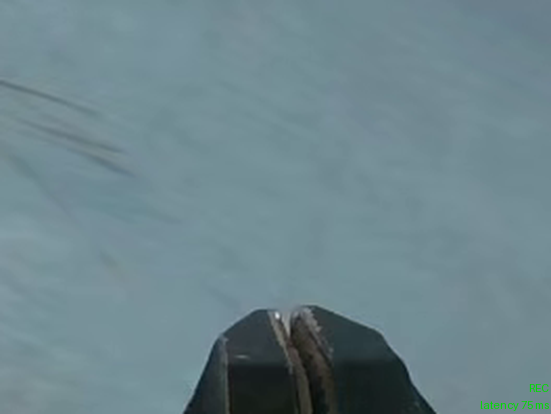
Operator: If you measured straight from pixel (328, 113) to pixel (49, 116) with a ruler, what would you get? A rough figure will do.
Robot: 8 cm
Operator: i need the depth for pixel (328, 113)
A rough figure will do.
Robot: 24 cm
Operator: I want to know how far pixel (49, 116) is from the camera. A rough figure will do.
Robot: 20 cm
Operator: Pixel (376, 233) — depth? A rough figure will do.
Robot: 22 cm
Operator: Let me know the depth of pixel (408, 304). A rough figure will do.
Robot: 21 cm
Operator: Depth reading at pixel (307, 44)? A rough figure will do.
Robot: 26 cm
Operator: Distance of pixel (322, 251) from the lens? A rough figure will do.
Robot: 21 cm
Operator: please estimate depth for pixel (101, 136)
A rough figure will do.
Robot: 20 cm
